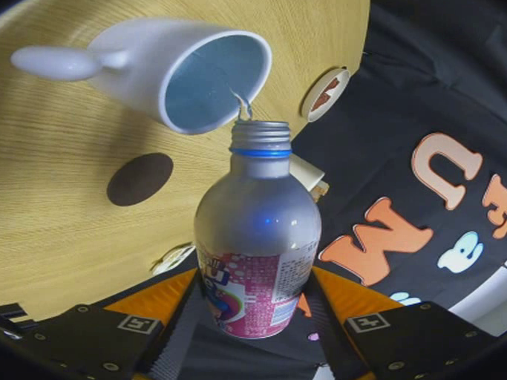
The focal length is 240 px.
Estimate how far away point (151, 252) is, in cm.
43.9
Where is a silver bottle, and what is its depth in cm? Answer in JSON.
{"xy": [257, 234], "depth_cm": 10.0}
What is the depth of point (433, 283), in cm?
61.8
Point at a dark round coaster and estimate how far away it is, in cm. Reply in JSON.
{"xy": [140, 179], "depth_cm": 28.5}
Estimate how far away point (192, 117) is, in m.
0.163
